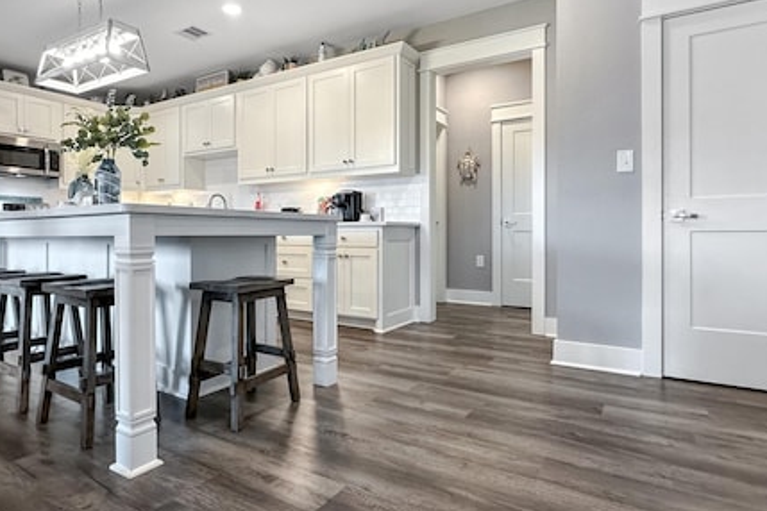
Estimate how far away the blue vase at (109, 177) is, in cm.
233.8
